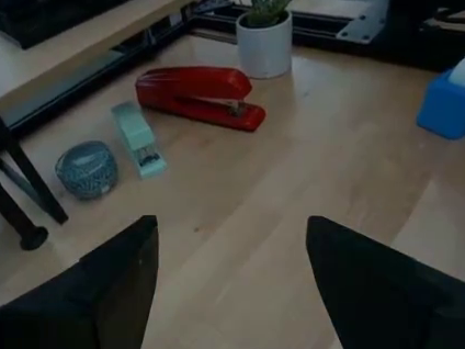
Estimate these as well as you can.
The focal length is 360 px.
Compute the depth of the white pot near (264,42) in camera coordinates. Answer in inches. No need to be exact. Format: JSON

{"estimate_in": 18}

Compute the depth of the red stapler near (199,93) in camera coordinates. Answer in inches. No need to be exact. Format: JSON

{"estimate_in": 17}

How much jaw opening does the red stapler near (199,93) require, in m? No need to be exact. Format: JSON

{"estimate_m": 0.07}

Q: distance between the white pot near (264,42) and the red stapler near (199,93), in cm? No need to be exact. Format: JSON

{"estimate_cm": 12}

